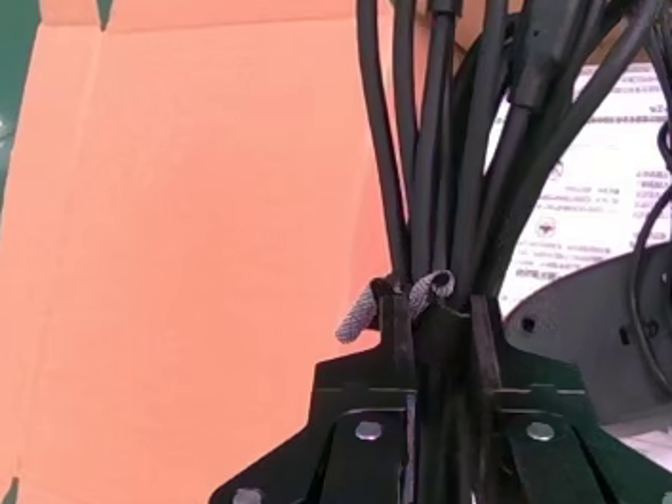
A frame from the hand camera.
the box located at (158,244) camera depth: 412 mm
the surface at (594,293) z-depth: 272 mm
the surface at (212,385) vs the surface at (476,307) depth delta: 221 mm
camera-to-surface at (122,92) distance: 452 mm
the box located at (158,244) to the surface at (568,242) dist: 203 mm
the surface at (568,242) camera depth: 302 mm
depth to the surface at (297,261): 355 mm
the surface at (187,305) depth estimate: 393 mm
